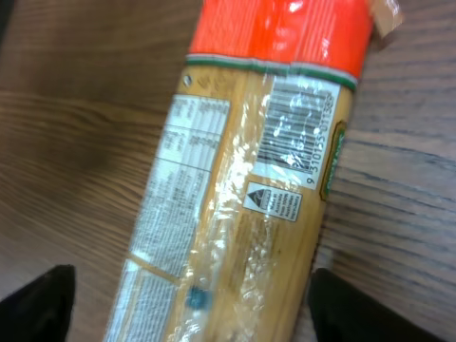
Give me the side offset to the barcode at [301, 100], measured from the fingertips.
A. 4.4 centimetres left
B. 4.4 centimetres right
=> B.
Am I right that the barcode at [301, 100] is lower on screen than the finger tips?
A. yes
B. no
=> B.
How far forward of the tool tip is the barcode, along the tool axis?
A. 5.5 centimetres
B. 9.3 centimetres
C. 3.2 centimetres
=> A.
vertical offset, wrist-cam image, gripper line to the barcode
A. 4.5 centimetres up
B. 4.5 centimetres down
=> A.
